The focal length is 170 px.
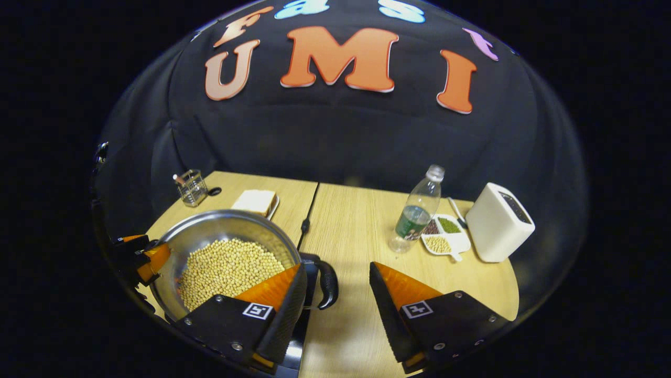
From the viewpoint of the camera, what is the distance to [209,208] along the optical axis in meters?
0.465

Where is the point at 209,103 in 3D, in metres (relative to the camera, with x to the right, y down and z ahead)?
(-0.552, -0.522, 0.490)

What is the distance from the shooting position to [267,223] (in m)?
0.270

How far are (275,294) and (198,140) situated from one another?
943 millimetres

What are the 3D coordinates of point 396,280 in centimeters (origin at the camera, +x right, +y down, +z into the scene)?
(4.5, 5.9, 10.5)

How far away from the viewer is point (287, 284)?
106 millimetres

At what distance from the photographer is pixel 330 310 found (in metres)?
0.249

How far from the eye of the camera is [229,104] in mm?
506

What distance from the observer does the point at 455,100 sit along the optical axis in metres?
0.400

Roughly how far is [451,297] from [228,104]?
0.854 meters

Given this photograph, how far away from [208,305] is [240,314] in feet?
0.071

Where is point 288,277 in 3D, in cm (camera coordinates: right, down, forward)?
(-3.3, 6.1, 11.6)

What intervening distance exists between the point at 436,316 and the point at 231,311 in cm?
9.9

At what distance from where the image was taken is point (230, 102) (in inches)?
19.61

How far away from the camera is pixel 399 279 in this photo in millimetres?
106

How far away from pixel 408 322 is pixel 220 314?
0.089 m

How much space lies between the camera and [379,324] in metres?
0.224
